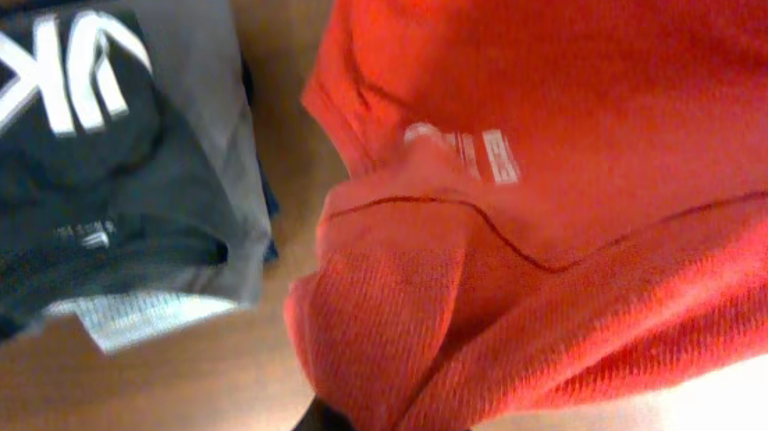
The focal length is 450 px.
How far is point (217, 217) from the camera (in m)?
0.324
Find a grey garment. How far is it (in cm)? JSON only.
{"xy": [182, 13], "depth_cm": 35.2}
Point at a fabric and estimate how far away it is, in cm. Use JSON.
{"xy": [86, 214], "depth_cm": 32.6}
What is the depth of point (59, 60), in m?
0.311
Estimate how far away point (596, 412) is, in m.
0.393
